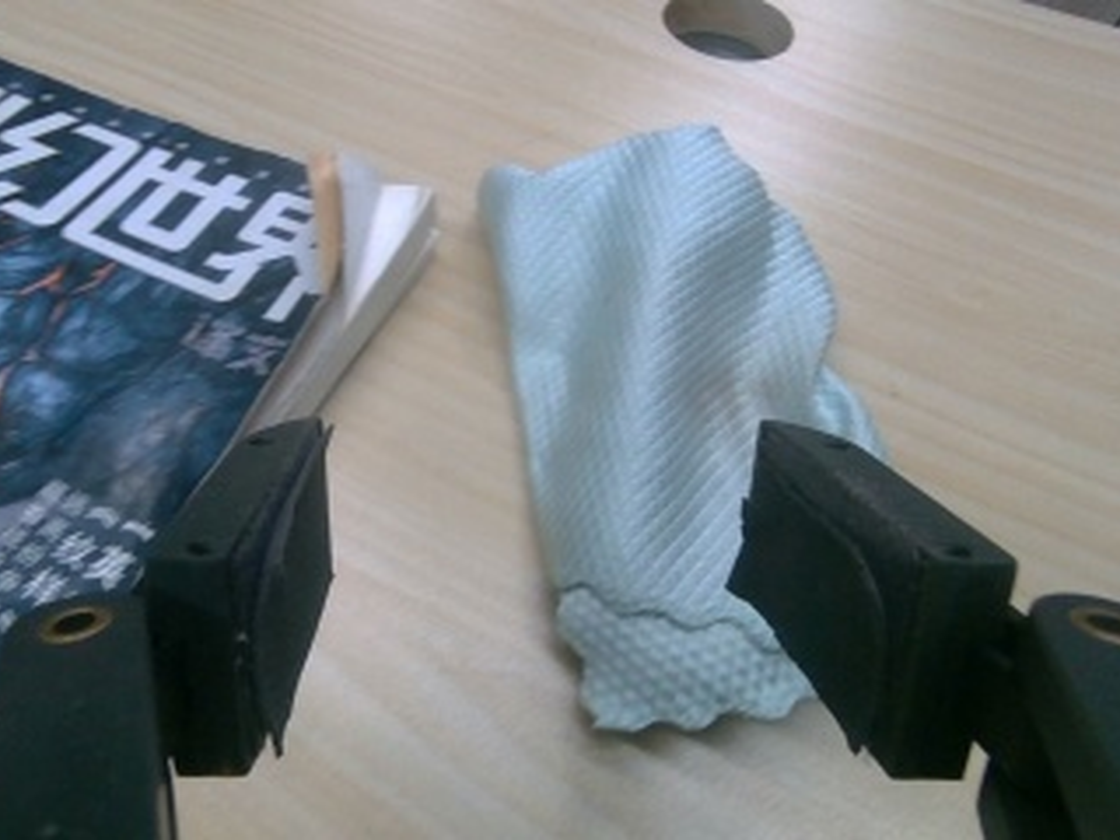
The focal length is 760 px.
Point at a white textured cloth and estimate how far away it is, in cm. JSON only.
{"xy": [663, 274], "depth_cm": 17.6}
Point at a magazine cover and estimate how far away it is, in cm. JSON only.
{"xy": [22, 288], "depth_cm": 19.4}
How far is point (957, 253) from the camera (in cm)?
22.6
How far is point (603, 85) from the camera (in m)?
0.27
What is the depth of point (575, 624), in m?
0.15
